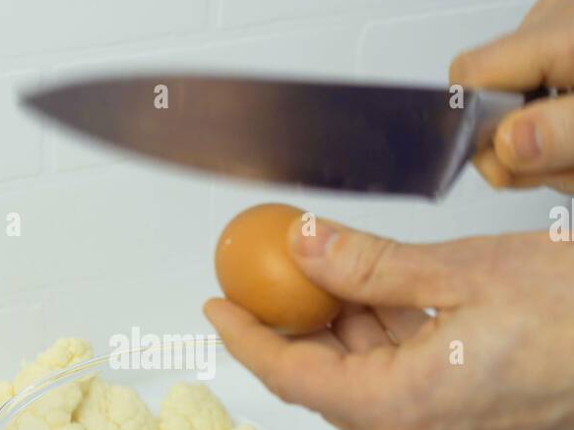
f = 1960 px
### Quick one: depth of the chef's knife @ (x=288, y=128)?
789 mm.

### Quick one: depth of the surface at (x=174, y=194)?
1156 mm.

### Quick one: depth of the brown egg @ (x=270, y=271)?
819 mm.

### Quick one: depth of the surface at (x=498, y=73)?
871 mm.

### Quick one: depth of the surface at (x=156, y=132)?
782 mm.

